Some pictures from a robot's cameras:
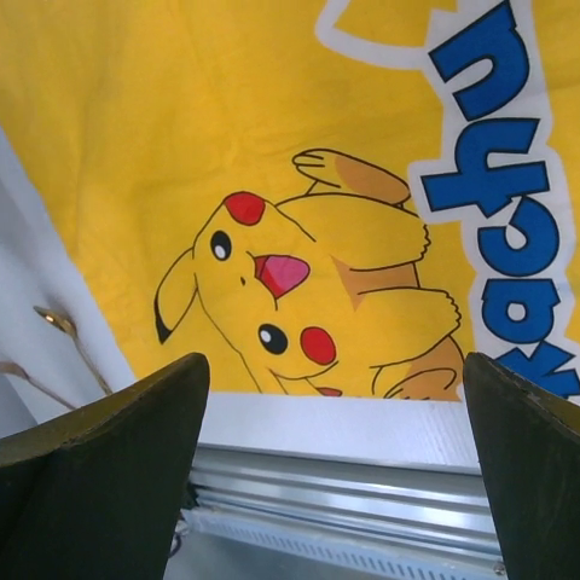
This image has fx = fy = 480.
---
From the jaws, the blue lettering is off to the right as seen in the photo.
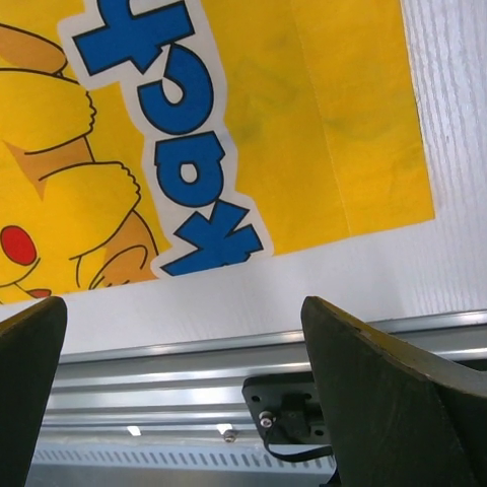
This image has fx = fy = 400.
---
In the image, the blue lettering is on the left.
